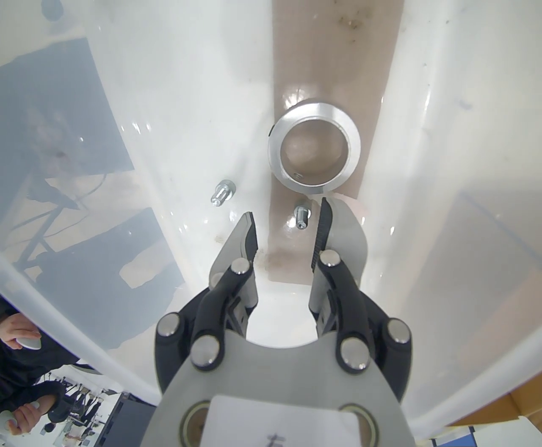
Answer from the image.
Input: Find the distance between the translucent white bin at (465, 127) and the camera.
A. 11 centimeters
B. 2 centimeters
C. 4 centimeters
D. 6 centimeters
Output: A
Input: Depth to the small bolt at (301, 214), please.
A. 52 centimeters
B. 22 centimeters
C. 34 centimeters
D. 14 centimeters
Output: D
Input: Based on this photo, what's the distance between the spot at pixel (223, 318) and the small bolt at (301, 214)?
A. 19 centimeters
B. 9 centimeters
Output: B
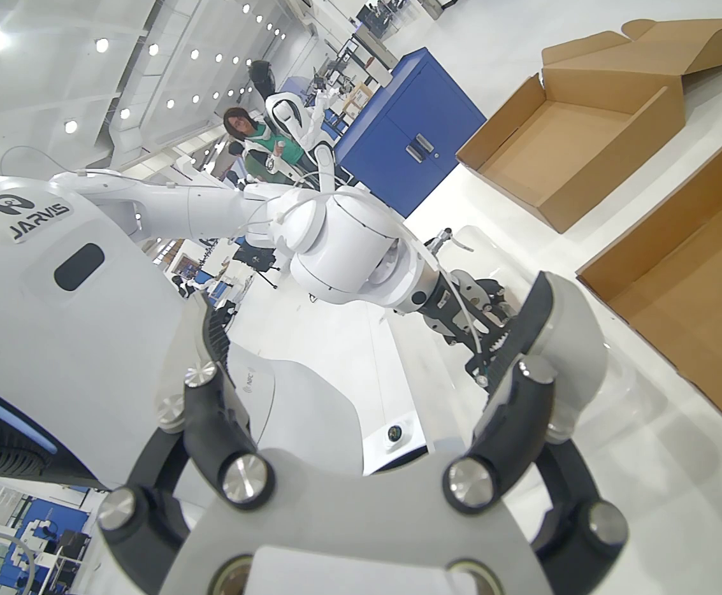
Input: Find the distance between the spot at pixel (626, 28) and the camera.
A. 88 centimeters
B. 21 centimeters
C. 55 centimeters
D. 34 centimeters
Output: C
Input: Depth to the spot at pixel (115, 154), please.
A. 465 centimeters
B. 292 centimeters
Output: A
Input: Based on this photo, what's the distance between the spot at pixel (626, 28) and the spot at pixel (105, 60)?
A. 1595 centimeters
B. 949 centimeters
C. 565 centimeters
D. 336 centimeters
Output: C
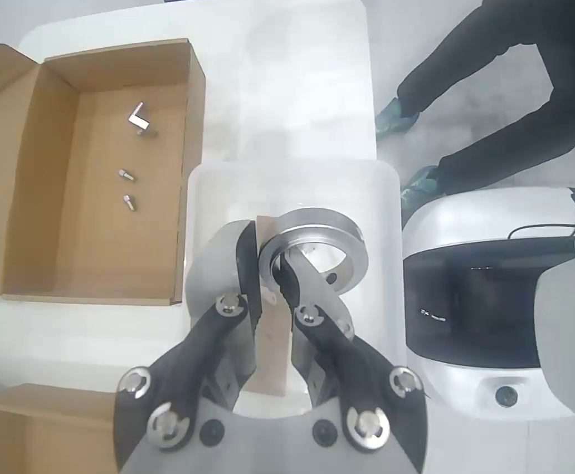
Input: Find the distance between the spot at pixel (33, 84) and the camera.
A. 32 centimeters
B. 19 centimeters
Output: A
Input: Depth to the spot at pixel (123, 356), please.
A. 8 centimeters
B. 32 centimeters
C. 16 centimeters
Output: B
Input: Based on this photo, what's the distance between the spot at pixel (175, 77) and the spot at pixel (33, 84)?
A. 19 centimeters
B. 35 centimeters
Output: A
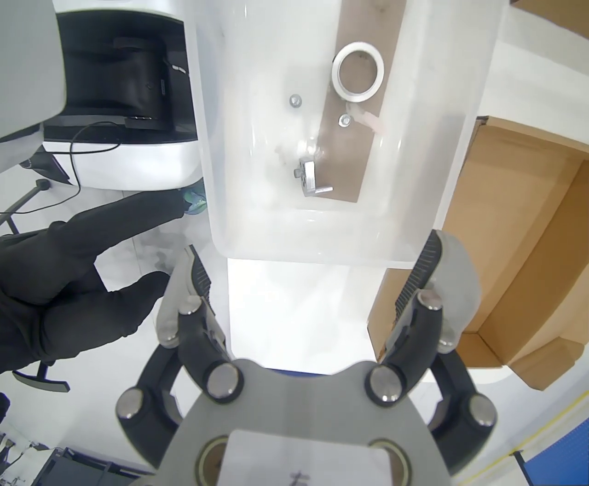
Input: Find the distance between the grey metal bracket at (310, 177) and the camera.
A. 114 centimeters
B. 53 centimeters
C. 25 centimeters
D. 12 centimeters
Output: C
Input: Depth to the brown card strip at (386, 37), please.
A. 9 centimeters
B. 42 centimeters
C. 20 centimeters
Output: C
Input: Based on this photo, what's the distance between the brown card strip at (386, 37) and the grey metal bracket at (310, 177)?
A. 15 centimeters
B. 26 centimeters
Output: A
